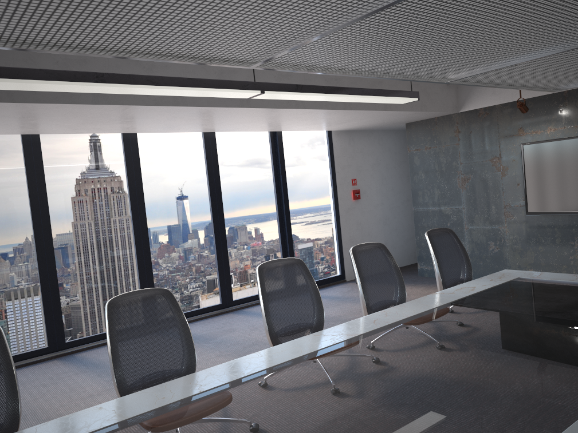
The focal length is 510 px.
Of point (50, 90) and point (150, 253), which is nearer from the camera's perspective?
point (50, 90)

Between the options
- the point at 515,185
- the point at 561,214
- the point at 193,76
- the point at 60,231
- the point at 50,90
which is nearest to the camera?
the point at 50,90

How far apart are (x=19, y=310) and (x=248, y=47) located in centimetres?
480

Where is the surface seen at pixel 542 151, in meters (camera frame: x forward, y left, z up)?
(6.50, -3.25, 0.83)

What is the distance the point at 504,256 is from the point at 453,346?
5.02 meters

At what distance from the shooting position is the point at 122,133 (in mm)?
6411

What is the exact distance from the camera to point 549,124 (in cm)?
652

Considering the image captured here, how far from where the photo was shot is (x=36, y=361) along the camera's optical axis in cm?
570

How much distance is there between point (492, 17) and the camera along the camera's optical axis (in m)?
2.18

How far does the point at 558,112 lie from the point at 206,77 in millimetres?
4453

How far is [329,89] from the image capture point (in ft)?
14.8

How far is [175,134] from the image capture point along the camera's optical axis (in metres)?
6.87

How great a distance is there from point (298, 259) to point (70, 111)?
2499 mm

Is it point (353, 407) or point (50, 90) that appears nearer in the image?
point (353, 407)

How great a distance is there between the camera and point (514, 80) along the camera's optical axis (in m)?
3.83

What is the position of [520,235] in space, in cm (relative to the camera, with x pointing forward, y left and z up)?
(699, -319, -27)

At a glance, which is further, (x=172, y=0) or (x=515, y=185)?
(x=515, y=185)

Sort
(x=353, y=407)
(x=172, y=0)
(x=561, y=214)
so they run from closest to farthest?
(x=172, y=0) < (x=353, y=407) < (x=561, y=214)

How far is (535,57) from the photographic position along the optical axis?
3023 mm

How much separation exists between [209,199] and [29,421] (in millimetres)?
3729

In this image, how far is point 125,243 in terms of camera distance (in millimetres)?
6434

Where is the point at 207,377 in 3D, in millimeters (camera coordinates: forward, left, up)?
(2601, 419, -823)

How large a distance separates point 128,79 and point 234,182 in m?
4.04
